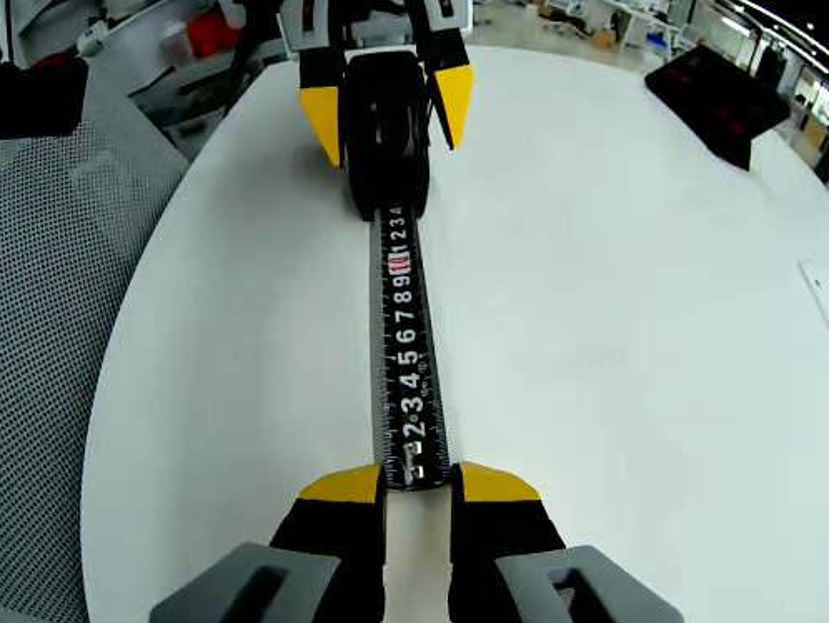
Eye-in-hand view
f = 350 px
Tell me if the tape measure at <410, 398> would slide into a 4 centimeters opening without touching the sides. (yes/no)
Yes.
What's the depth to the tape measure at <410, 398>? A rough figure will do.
13 centimeters.
